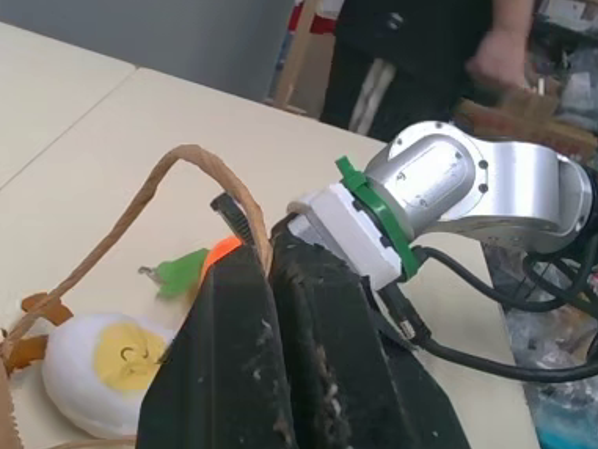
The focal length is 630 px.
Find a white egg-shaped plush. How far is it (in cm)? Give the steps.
Location: (102, 358)
Edges: (75, 425), (119, 314)
Size in pixels = √((119 − 75)² + (425 − 314)²) = 119 px
Actual size ≈ 5.4 cm
Depth = focal length × actual size ÷ size in pixels = 630 × 5.4 ÷ 119 = 28.6 cm
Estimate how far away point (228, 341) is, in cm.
6.6
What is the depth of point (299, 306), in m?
0.073
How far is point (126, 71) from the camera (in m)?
0.689
